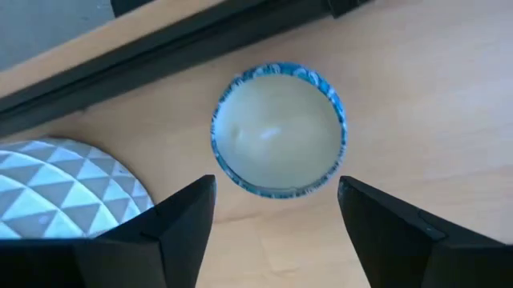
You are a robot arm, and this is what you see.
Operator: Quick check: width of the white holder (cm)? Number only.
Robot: 5.9
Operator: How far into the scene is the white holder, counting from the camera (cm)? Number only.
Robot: 11.7
